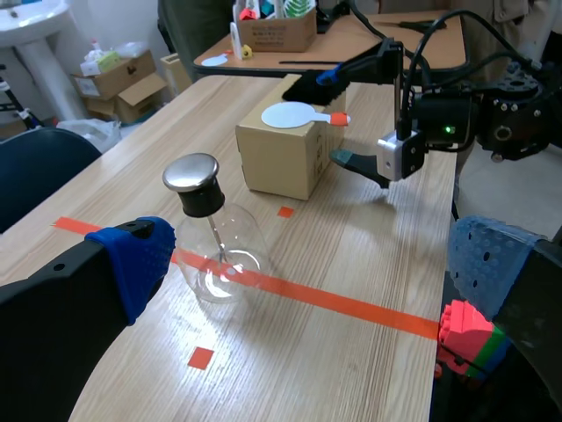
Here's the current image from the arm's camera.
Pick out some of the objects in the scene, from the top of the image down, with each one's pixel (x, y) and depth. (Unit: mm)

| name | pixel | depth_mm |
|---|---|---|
| red toy block | [246, 14] | 908 |
| white sink | [25, 27] | 1765 |
| brown cardboard box | [279, 34] | 894 |
| white plastic bag | [127, 50] | 2163 |
| yellow toy | [247, 52] | 913 |
| white paddle | [222, 59] | 924 |
| brown cardboard box | [178, 80] | 1956 |
| brown cardboard box | [104, 86] | 2021 |
| brown cardboard box | [141, 98] | 2156 |
| white paddle | [291, 114] | 453 |
| white plastic bag | [104, 135] | 2027 |
| brown cardboard box | [290, 163] | 450 |
| black chair | [34, 164] | 578 |
| clear glass bottle | [221, 250] | 336 |
| red toy block | [464, 331] | 294 |

